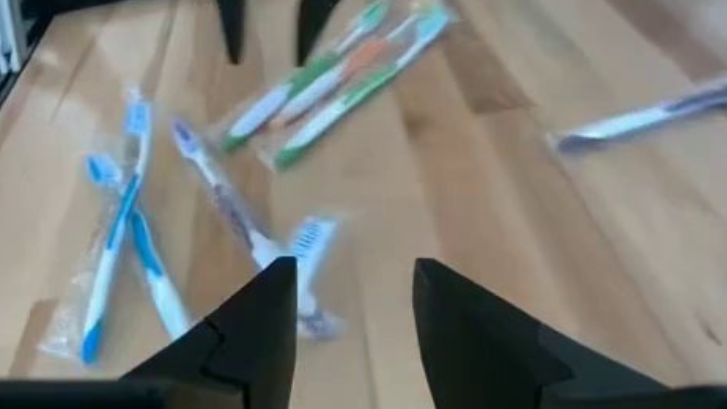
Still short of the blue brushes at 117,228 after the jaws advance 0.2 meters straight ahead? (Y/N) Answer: N
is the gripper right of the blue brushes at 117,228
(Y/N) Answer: Y
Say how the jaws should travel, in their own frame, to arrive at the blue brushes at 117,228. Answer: 0.118 meters to the left / 0.066 meters down / 0.166 meters forward
